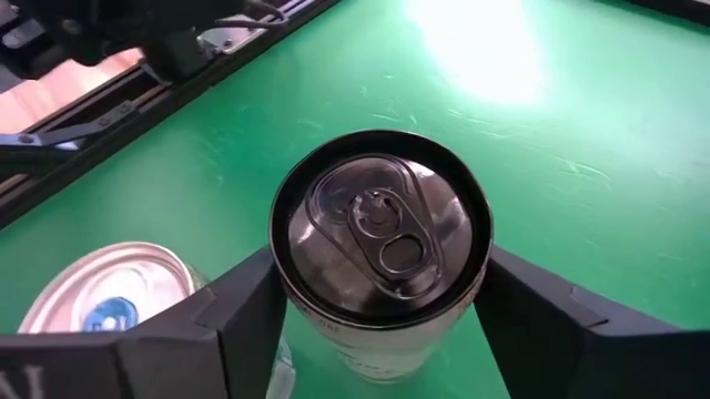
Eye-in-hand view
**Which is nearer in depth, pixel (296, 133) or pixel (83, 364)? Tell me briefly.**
It's pixel (83, 364).

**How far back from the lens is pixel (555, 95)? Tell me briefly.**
That's 31.4 cm.

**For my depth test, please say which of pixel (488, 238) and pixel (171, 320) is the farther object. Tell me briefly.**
That would be pixel (488, 238).

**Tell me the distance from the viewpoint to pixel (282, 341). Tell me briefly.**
Approximately 21.4 cm.

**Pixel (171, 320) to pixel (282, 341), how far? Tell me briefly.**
Approximately 16.7 cm.

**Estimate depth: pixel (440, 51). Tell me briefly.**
Somewhere near 35.9 cm.

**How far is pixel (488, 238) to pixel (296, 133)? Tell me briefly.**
About 25.8 cm apart.

